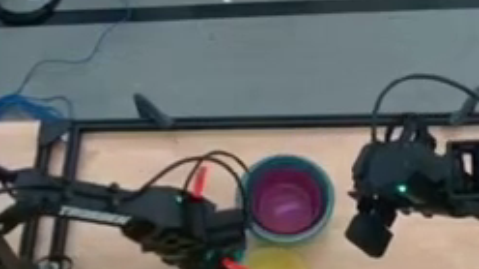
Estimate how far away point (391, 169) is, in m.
0.686
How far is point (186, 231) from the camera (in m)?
0.812
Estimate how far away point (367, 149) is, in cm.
76.4
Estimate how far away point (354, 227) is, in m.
0.795
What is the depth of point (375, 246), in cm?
80.1
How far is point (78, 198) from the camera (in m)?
0.730
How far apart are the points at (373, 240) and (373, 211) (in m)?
0.043
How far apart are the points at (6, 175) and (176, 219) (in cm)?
21.0
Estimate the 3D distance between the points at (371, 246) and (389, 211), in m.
0.054
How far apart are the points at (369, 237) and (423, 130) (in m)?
0.163
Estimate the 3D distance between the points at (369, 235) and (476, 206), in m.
0.161
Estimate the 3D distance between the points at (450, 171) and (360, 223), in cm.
14.9
